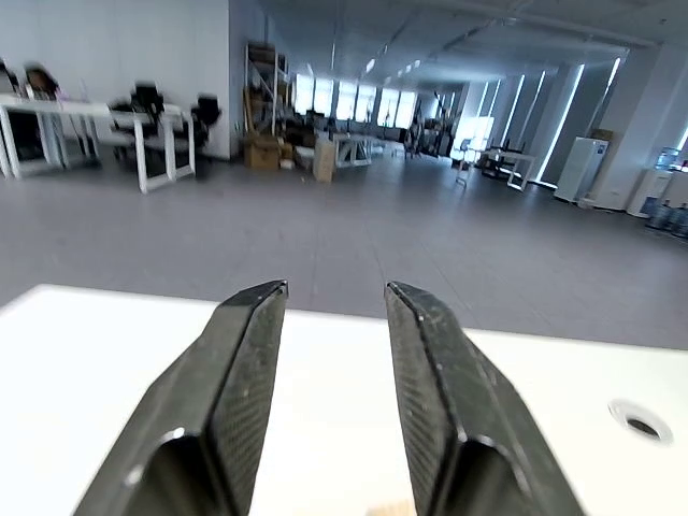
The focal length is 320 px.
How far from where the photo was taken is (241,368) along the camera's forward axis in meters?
0.061

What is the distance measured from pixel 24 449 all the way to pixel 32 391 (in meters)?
0.059

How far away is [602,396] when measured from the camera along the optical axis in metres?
0.369

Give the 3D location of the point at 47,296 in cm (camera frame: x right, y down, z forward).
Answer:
(-34.4, 2.5, 37.8)

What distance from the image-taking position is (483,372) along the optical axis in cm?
6.0

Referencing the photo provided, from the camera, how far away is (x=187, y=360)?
0.200 feet

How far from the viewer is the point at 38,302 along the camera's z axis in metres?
0.365

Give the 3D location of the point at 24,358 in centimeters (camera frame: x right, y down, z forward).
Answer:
(-29.3, 7.7, 29.6)

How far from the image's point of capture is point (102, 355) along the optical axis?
0.314 metres

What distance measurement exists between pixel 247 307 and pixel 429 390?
1.65 inches

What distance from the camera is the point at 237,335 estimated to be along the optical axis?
0.213 ft

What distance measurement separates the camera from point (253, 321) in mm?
70

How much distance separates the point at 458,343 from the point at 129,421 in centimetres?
6.1

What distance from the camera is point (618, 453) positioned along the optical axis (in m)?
0.302

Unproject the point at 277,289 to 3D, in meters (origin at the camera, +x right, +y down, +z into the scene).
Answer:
(-0.018, 0.004, 0.087)

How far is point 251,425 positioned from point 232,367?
1.4cm
